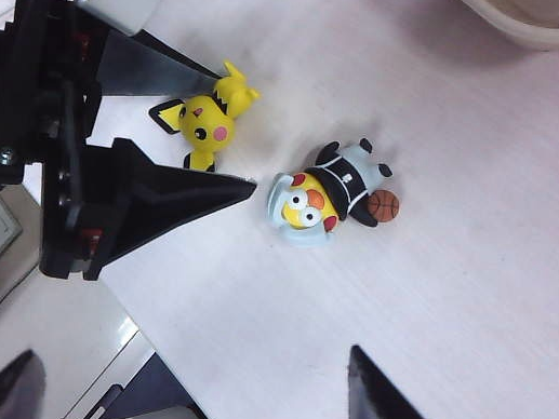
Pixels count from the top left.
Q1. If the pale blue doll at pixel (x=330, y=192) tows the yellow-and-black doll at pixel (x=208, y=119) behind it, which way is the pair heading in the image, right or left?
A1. right

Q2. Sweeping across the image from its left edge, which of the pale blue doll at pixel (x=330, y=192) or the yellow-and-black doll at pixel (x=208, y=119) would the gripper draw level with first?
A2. the yellow-and-black doll

